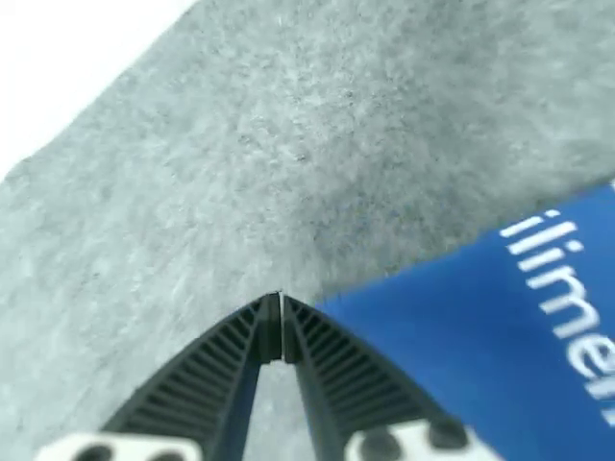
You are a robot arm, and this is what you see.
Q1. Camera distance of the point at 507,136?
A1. approx. 15.8 cm

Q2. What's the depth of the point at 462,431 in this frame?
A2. approx. 7.6 cm

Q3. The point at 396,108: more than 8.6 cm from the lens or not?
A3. yep

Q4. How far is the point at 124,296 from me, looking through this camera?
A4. approx. 20.7 cm

